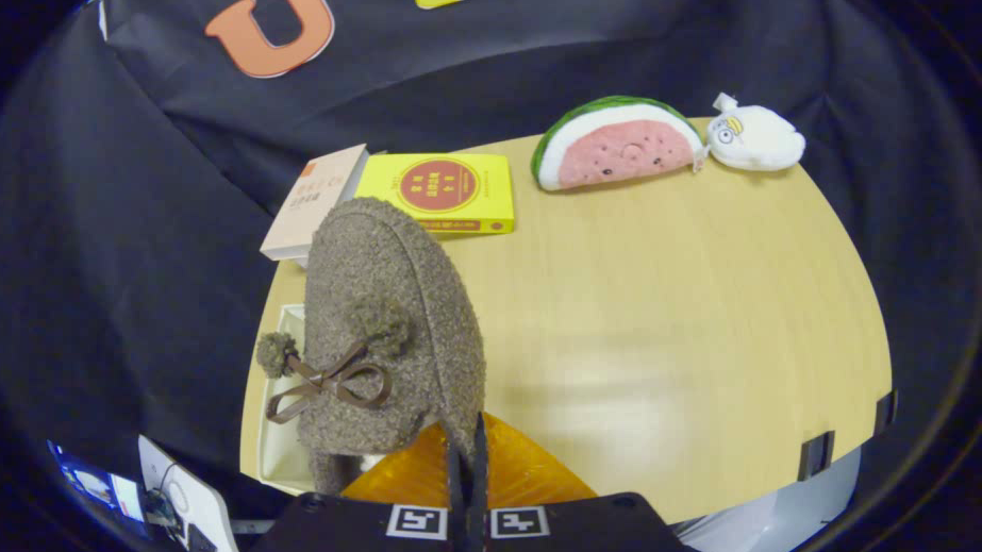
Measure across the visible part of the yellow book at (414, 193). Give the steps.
Physical size ≈ 26.6 cm
Edges: (354, 193), (512, 193)
Apparent size = 512 − 354 = 158 px
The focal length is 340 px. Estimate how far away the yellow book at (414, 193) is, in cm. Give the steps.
Depth = focal length × physical size ÷ apparent size = 340 × 26.6 ÷ 158 = 57.2 cm
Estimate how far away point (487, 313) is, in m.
0.483
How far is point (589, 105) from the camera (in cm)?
48.4
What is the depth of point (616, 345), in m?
0.407
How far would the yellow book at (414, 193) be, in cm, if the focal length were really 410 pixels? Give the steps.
Depth = focal length × physical size ÷ apparent size = 410 × 26.6 ÷ 158 = 69.0 cm
